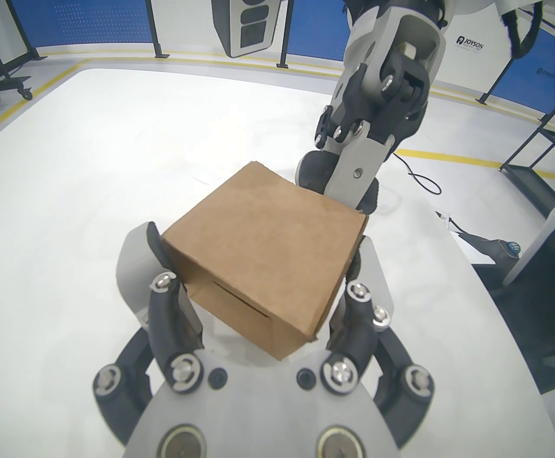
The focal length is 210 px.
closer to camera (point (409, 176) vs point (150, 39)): point (409, 176)
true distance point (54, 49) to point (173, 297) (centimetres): 387
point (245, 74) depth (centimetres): 221
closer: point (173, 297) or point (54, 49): point (173, 297)
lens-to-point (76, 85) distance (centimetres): 35
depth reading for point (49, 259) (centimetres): 16
